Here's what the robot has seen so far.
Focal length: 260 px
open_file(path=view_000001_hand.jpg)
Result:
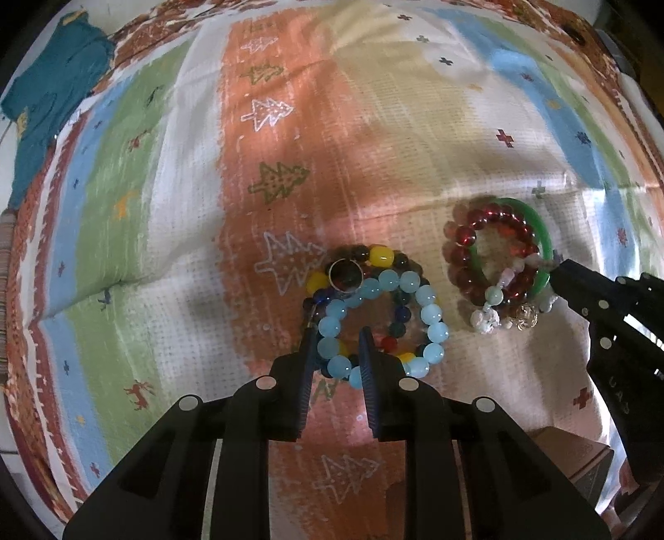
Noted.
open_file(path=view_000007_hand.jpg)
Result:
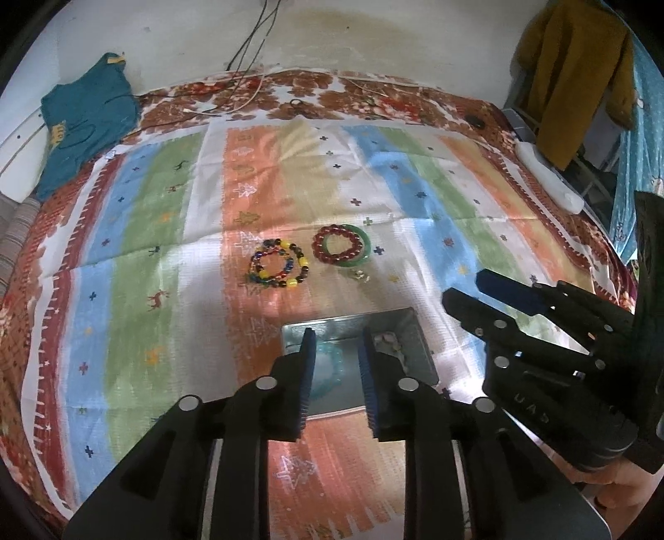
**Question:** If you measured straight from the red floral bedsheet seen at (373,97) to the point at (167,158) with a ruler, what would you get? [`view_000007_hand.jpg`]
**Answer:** 69.9 centimeters

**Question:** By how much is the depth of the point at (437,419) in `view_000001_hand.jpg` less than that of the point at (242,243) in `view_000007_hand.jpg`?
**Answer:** 28.7 centimeters

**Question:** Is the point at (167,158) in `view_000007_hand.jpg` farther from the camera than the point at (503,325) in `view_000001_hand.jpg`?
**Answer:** yes

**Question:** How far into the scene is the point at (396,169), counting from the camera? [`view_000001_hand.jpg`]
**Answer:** 15.1 centimeters

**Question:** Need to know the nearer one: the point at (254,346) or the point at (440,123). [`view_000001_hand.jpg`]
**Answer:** the point at (254,346)

